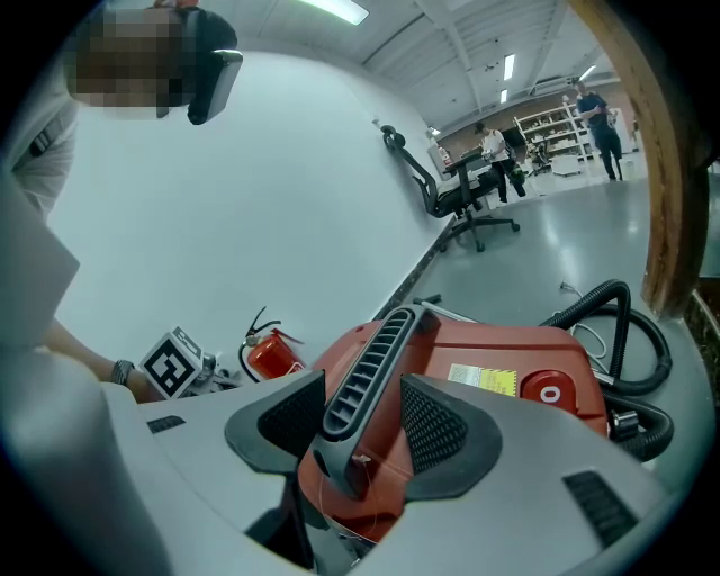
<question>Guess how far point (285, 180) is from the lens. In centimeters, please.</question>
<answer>63.0cm.</answer>
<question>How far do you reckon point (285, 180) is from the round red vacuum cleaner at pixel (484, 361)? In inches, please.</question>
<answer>33.8in.</answer>
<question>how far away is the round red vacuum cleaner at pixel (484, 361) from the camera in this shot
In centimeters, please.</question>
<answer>10.3cm.</answer>
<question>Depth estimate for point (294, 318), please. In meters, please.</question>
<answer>0.626m.</answer>
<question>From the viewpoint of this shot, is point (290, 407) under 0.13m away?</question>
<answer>Yep.</answer>
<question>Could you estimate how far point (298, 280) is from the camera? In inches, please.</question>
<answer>25.7in.</answer>
